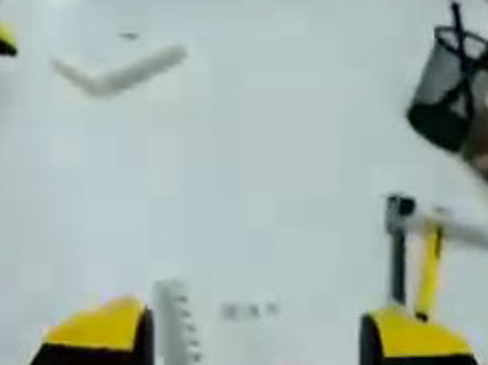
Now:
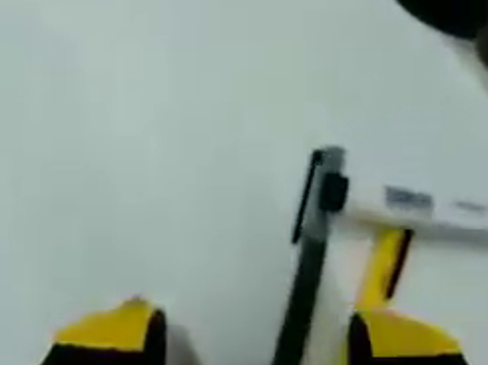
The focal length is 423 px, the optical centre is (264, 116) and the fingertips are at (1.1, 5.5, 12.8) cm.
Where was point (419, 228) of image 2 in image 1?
[446, 227]
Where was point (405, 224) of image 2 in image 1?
[441, 224]
